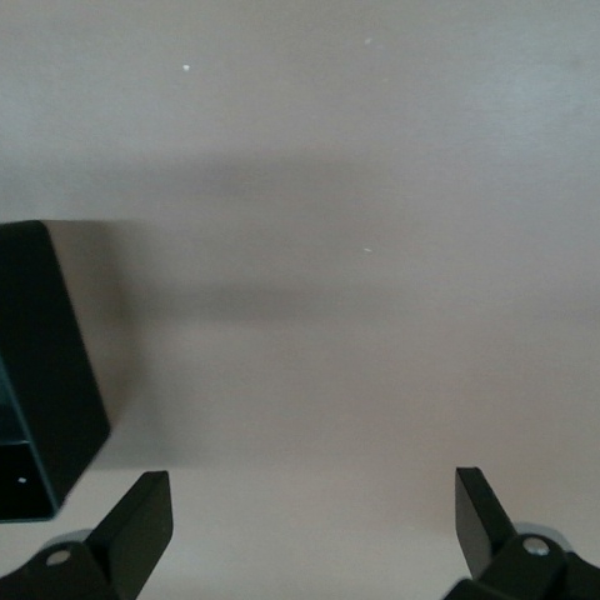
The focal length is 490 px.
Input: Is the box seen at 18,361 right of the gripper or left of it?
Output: left
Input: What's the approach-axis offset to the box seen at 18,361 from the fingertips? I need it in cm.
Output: 19.7 cm
